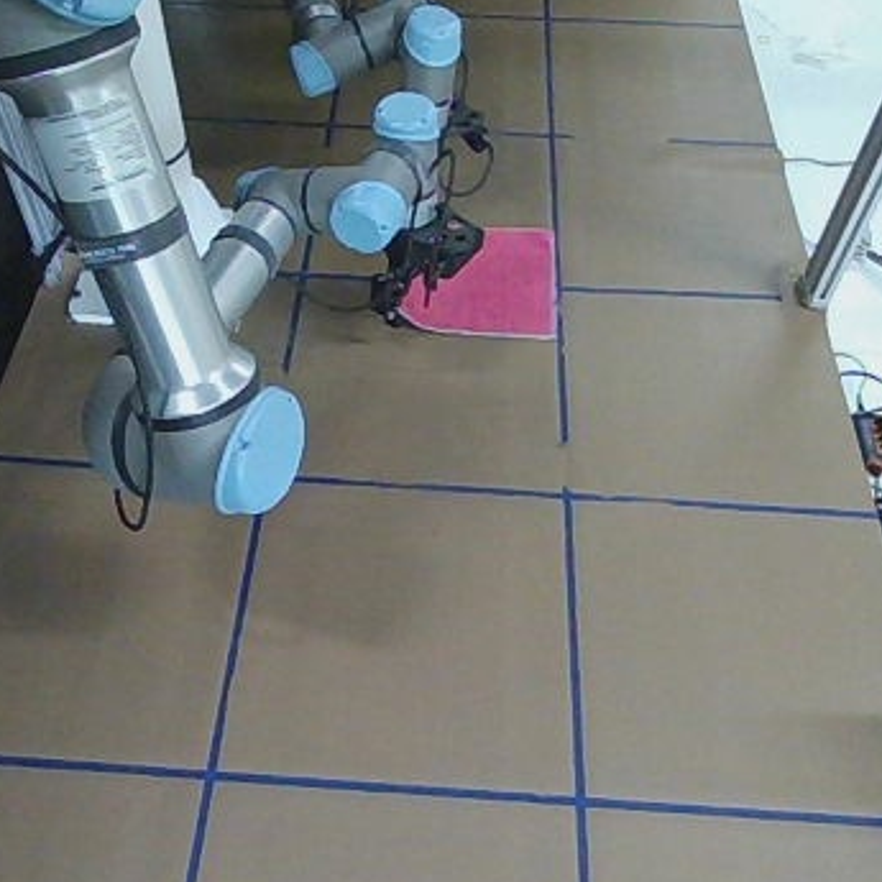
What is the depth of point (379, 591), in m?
1.153
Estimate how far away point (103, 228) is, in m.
0.707
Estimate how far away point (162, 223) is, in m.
0.717
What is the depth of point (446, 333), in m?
1.403
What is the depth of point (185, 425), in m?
0.801
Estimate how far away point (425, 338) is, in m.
1.399
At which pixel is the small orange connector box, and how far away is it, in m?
(878, 430), 1.380 m
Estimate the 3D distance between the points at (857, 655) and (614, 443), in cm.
40.2
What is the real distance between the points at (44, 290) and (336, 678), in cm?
80.4
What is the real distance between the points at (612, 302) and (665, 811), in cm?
78.4
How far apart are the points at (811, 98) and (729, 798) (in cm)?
157.6
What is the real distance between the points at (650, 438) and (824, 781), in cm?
49.3
